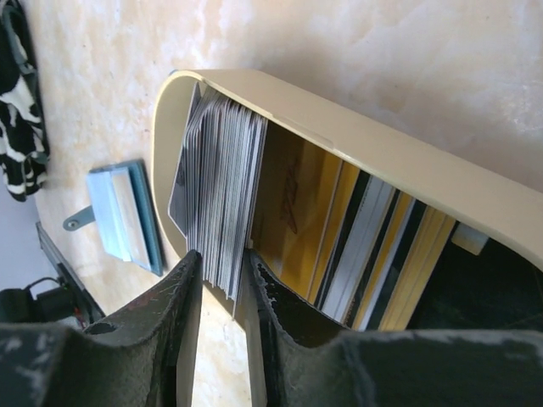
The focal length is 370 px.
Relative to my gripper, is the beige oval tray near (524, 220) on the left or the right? From what I can see, right.
